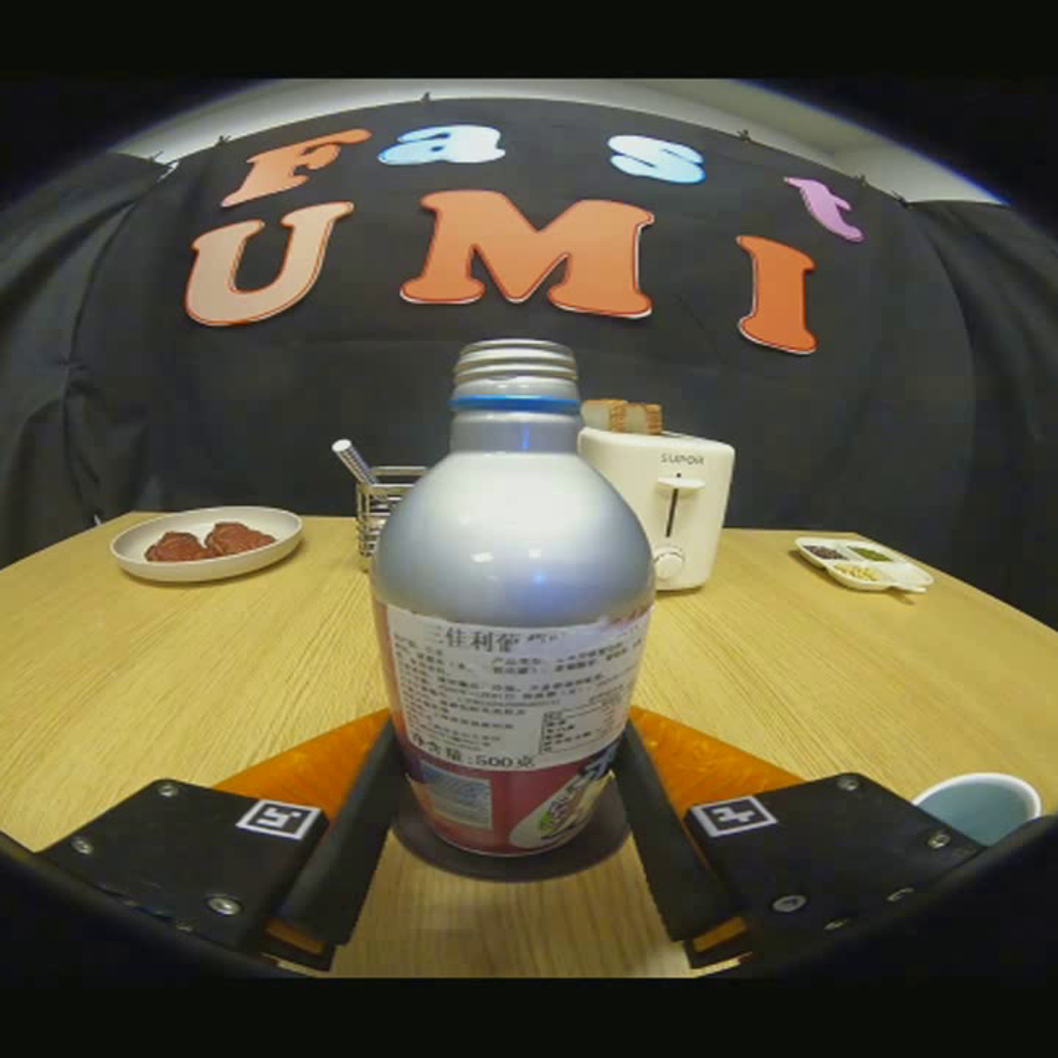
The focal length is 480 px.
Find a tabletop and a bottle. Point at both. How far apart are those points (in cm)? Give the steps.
Tabletop: pixel (102, 678), depth ≈ 23.0 cm
Bottle: pixel (513, 617), depth ≈ 9.4 cm
Gap across the image ≈ 27.9 cm
Depth gap = 23.0 − 9.4 = 13.6 cm
Distance = √(gap across the image² + depth gap²) = √(27.9² + 13.6²) = 31.0 cm
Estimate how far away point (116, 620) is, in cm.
30.3
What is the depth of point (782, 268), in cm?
59.9
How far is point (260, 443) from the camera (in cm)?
76.3
